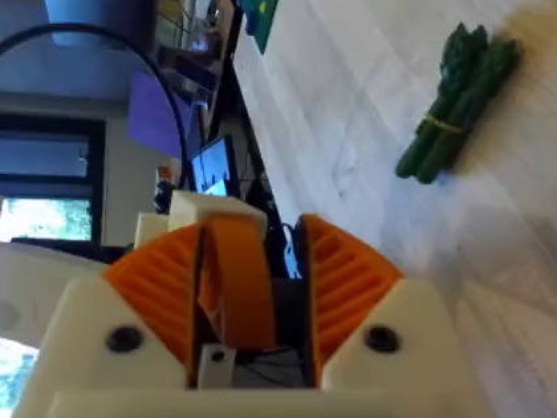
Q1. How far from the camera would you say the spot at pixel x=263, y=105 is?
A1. 0.69 m.

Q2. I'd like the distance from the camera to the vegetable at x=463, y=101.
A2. 0.28 m.

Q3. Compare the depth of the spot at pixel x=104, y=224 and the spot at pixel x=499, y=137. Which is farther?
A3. The spot at pixel x=104, y=224.

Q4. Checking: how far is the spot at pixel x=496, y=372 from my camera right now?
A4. 0.27 m.

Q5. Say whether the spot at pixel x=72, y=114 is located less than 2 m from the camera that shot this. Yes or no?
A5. No.

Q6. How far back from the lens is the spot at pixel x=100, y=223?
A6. 3.04 m.

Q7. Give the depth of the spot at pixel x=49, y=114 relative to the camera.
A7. 3.20 m.

